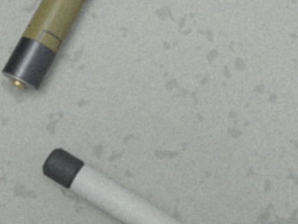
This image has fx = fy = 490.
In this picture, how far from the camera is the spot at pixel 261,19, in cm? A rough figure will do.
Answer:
14 centimetres or so.
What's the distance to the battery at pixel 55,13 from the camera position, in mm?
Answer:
That's 129 millimetres.
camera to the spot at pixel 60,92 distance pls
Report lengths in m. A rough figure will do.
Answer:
Roughly 0.14 metres from the viewpoint.
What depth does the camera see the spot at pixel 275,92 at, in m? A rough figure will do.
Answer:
I'd say 0.13 metres.
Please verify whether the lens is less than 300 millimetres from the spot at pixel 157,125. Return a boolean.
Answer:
true
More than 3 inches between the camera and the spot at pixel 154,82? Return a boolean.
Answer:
true
